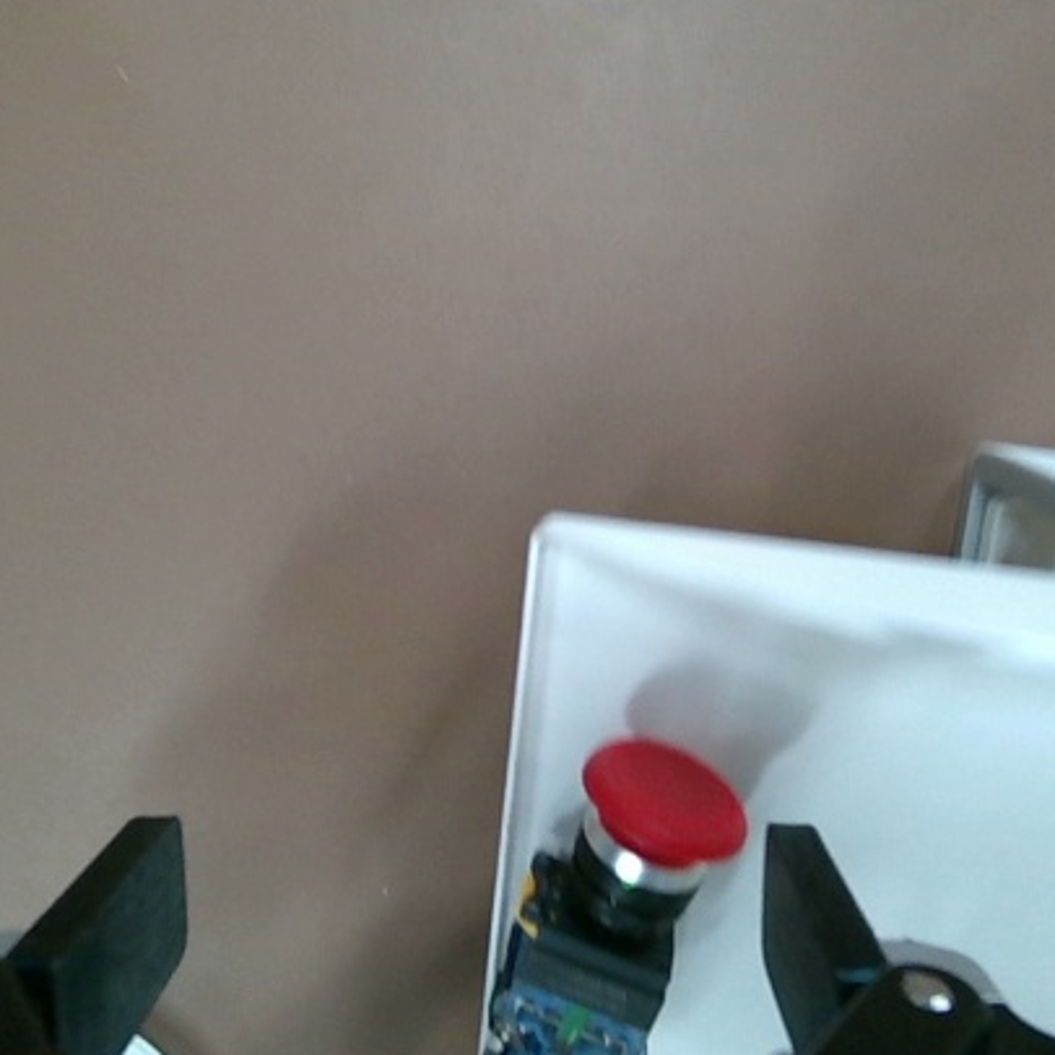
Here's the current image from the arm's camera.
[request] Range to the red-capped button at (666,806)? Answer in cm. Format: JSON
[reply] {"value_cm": 20.9}
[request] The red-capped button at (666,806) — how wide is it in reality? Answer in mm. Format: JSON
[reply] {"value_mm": 36}
